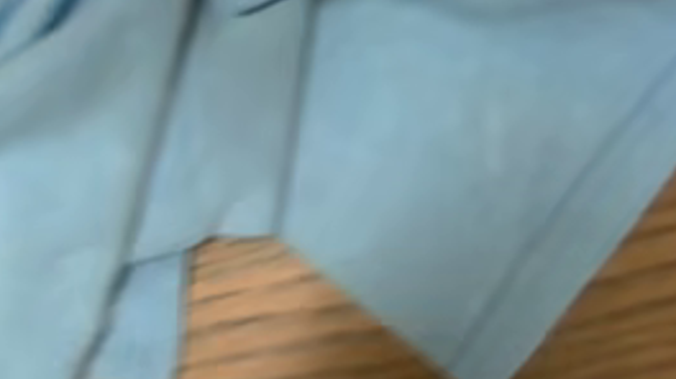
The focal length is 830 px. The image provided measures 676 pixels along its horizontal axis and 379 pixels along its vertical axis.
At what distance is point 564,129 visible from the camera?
0.778ft

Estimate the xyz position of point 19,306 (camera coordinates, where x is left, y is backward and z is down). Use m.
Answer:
(0.094, -0.233, 0.034)

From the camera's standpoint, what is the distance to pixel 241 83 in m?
0.240

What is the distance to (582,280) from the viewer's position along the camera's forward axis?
0.234m

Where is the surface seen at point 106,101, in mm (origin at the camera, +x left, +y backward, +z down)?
(67, -238, -26)

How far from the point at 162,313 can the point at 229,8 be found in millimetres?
89

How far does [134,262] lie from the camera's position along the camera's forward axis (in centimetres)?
23.7

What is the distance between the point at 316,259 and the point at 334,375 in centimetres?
3.3

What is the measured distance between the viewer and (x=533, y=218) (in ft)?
0.773

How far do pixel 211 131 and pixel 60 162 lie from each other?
1.78 inches

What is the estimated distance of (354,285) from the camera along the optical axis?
23.5cm

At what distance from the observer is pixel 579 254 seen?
0.235 m

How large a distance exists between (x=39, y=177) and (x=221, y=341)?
0.072 meters

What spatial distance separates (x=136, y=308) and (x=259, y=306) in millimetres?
36

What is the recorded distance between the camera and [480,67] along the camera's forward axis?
23.9 cm

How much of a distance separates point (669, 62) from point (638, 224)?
42 mm

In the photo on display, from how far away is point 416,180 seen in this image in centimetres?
23.7

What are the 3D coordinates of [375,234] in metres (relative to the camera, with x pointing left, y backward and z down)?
(-0.010, -0.236, 0.013)
